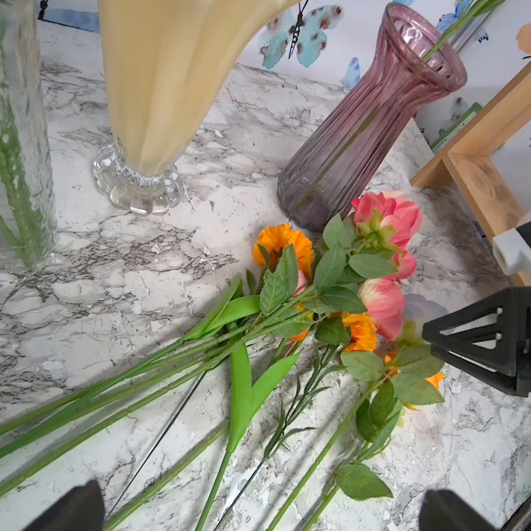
- the yellow vase camera range: 21.2 cm.
- estimated width of the pink bloom located at 380,293: 4.3 cm.
- the pink bloom located at 380,293 max extent: 6.2 cm.
- est. distance the long green rose stem located at 349,417 to the pink bloom located at 380,293: 12.8 cm.
